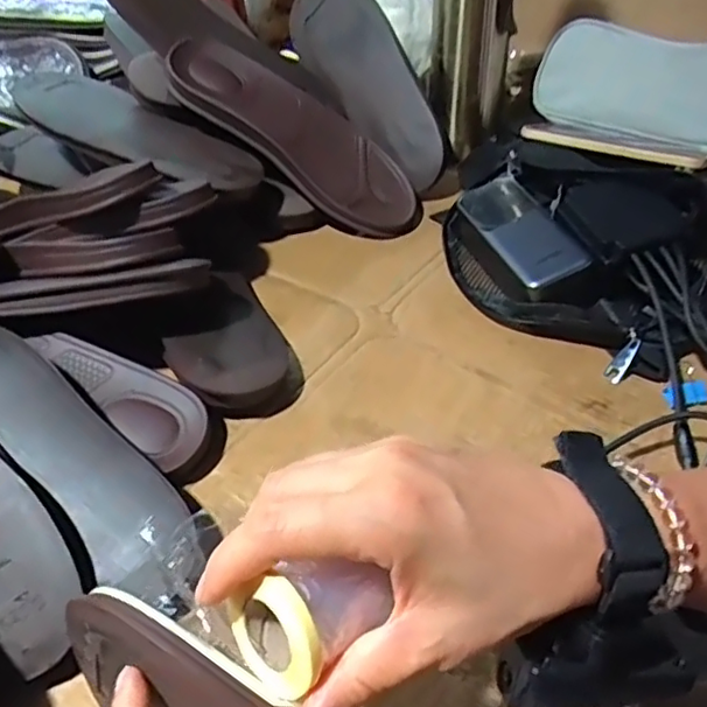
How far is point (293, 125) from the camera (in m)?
0.606
